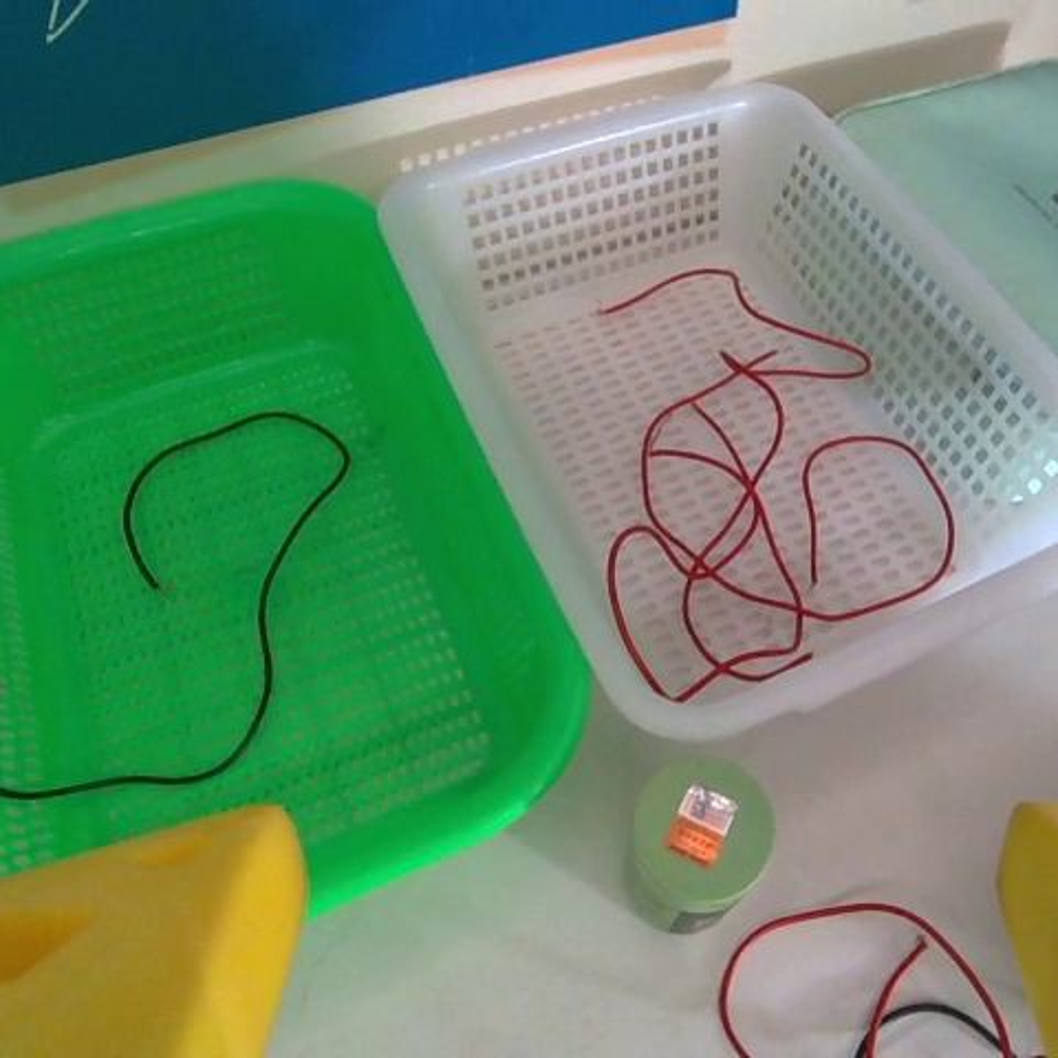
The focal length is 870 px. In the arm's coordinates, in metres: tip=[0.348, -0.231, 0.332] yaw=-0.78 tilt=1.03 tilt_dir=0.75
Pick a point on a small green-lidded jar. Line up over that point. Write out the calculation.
Small green-lidded jar: pixel (702, 849)
Going straight down, the gripper lands at: (608, 1027)
Gap right in the image ≈ 0.029 m
Gap up in the image ≈ 0.047 m
Image right, in the arm's axes = (cos(yaw), sin(yaw)) = (cos(-0.78), sin(-0.78)) = (0.711, -0.703)
Image up, in the arm's axes = (-sin(yaw), cos(yaw)) = (0.703, 0.711)
Move = gap right × image right + gap up × image up = 0.029 × (0.711, -0.703) + 0.047 × (0.703, 0.711) = (0.054, 0.013) m
Goal = tip + move = (0.348, -0.231) + (0.054, 0.013) = (0.402, -0.218) m
Distance to move = √(0.054² + 0.013²) = 0.056 m
Lined up before the move (within 0.02 m)? 0.056 ≥ 0.02, so no
